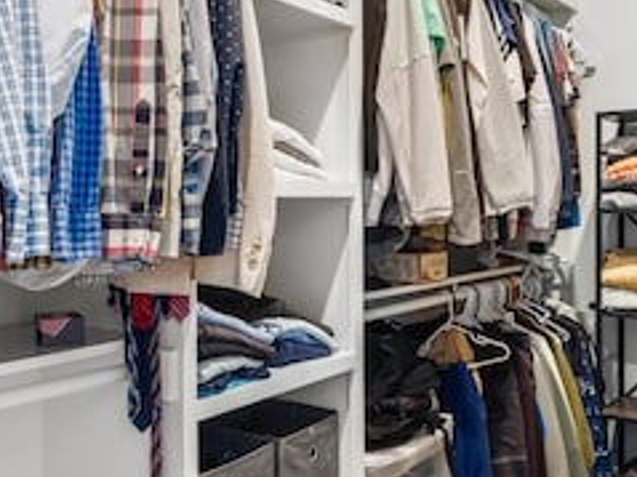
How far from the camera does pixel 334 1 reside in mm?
1782

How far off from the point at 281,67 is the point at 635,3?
1.86 metres

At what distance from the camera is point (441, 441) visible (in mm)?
2201

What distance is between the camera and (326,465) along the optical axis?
179 centimetres

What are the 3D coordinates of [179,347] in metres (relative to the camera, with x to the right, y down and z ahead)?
(-0.24, 0.18, 1.36)

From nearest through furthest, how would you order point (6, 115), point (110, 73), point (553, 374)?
point (6, 115) < point (110, 73) < point (553, 374)

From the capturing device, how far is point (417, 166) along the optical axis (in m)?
1.96

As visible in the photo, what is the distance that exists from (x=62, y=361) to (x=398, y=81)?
1.08 meters

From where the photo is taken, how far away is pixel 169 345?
1357mm

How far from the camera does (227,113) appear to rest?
1206mm

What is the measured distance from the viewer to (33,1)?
0.91 metres

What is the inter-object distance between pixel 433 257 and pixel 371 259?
0.59 ft

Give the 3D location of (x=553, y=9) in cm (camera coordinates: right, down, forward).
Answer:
(92, -91, 316)

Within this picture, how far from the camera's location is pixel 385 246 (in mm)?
2283

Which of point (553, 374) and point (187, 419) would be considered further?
point (553, 374)

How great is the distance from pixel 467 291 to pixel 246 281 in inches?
55.0

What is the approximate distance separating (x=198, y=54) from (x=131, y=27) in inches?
4.8

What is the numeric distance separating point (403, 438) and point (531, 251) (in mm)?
1272

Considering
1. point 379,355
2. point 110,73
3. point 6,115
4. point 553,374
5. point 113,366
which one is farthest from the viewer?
point 553,374

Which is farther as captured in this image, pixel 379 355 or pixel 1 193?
pixel 379 355

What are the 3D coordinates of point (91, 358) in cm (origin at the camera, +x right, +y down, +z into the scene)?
(-37, 19, 130)

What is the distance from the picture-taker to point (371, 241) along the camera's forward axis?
230cm

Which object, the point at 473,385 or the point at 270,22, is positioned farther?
the point at 473,385
